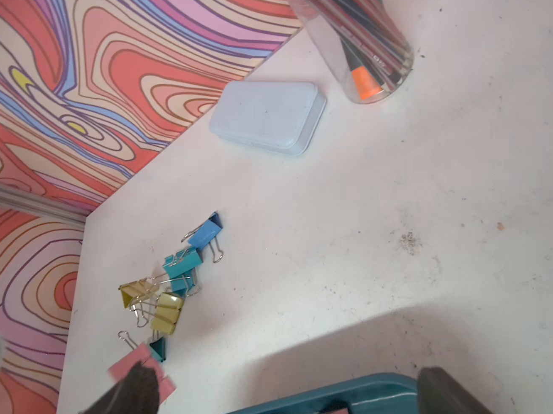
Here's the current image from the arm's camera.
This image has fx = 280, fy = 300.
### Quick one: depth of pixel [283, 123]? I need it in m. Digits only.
0.382

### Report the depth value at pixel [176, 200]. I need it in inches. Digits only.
21.1

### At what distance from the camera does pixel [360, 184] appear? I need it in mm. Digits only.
317

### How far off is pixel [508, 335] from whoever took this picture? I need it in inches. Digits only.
7.8

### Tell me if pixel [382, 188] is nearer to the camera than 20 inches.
Yes

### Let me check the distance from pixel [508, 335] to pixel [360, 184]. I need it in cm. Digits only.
18.3

